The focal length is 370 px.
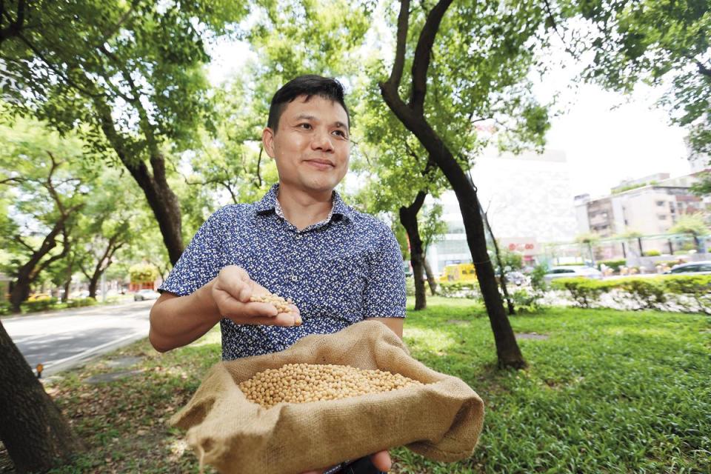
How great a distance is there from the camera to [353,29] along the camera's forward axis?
899 centimetres

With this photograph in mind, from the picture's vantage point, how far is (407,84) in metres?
11.0

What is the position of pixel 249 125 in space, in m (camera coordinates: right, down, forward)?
(-4.69, -4.92, 16.52)

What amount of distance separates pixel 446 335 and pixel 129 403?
740 centimetres

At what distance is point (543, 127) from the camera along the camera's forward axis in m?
10.2

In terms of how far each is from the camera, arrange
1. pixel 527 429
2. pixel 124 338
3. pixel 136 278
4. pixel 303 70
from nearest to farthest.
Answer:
pixel 527 429, pixel 303 70, pixel 124 338, pixel 136 278

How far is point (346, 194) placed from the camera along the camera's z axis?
70.0 ft

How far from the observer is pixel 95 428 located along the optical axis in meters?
5.01

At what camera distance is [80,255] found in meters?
31.2

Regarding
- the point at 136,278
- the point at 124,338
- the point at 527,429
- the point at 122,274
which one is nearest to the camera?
the point at 527,429

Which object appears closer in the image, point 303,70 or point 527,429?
point 527,429

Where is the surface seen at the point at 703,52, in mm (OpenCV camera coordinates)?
(6164, -3269, 6621)

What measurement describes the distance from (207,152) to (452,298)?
15721 millimetres

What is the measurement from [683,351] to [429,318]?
7564mm

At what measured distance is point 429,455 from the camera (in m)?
1.16

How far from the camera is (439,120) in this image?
916cm

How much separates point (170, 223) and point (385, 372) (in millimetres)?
7212

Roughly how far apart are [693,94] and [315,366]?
388 inches

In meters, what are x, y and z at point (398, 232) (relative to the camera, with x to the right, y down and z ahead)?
(2.85, -0.32, 25.03)

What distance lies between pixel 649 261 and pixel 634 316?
23.7m

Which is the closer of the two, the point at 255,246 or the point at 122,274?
the point at 255,246

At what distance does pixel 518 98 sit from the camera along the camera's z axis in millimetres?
10633

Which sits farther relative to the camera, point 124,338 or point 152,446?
point 124,338
